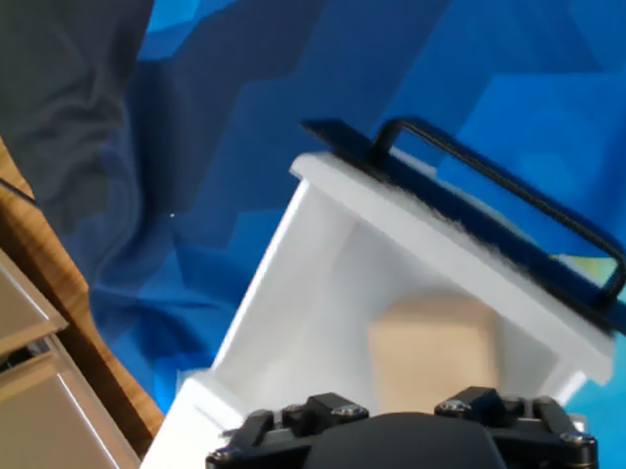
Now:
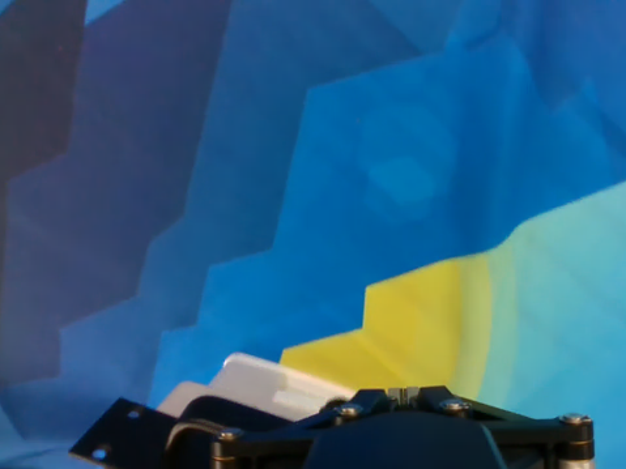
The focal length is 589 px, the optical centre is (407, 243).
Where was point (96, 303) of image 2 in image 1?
[272, 201]
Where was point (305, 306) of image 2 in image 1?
hidden
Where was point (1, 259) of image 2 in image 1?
[216, 145]
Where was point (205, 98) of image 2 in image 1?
[410, 64]
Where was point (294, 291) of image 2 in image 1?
hidden
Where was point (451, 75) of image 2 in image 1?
[620, 98]
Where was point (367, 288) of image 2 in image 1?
hidden
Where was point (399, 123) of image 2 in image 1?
[560, 127]
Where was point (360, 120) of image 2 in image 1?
[528, 115]
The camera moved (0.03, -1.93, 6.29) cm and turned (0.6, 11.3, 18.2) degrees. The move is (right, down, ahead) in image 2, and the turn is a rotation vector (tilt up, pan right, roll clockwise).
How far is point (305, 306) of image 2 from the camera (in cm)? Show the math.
Same point in image 1: hidden, so can't triangulate
Estimated depth ≈ 40.3 cm
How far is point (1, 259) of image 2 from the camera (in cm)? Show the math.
Same point in image 1: (216, 145)
Lens distortion: small
With the camera's turn undone = (216, 145) rotated by (-0.6, -11.3, -18.2) degrees = (56, 232)
Disparity in x = 56 − 1 = 55 px
Pixels from centre = 56 − 407 = -351 px
Depth = (focal length × move right − pixels from centre × move ahead) ÷ disparity = (589 × 0.03 − (-351) × 6.29) ÷ 55 = (17.67 − (-2207.79)) ÷ 55 = 2225.46 ÷ 55 = 40.5 cm
